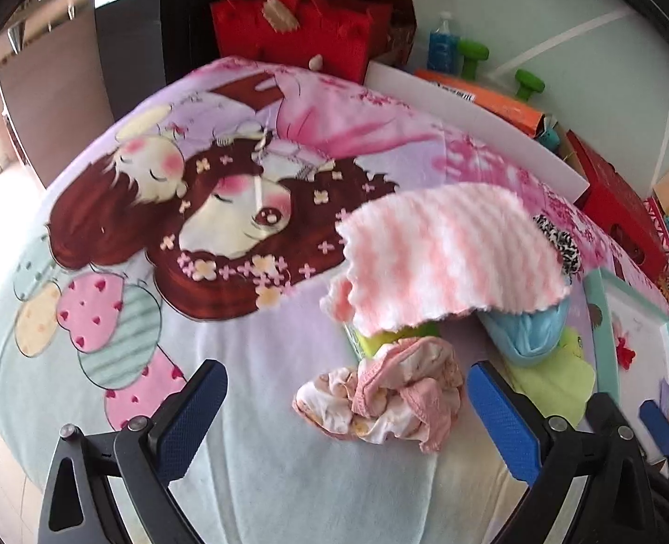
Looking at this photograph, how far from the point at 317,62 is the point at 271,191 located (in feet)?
1.024

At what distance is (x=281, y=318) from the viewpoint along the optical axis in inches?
6.65

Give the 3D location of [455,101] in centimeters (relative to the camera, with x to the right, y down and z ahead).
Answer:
(17.5, -25.4, 34.1)

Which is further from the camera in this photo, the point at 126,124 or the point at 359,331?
the point at 126,124

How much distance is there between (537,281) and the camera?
14.2 cm

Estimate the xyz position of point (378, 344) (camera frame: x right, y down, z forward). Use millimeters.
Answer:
(20, 33, 127)

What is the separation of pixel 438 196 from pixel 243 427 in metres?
0.174

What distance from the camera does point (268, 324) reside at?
166 millimetres

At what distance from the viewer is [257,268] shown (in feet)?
0.600

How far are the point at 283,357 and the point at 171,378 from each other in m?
0.070

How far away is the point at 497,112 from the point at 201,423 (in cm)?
48.4

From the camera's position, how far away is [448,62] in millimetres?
473

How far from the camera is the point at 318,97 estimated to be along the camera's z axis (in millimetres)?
314

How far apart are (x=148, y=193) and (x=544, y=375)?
0.333m

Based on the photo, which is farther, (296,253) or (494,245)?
(296,253)

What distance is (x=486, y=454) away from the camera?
0.139 m

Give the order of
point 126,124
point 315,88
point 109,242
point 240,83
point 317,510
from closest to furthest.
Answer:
1. point 317,510
2. point 109,242
3. point 126,124
4. point 240,83
5. point 315,88

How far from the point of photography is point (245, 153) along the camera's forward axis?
23.3 cm

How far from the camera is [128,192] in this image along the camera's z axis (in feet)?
0.616

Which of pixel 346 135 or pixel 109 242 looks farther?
pixel 346 135

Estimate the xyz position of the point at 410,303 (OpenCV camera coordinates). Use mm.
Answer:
(34, 14, 124)

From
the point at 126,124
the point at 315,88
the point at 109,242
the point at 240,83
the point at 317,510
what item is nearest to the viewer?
the point at 317,510

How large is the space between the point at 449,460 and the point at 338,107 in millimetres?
363
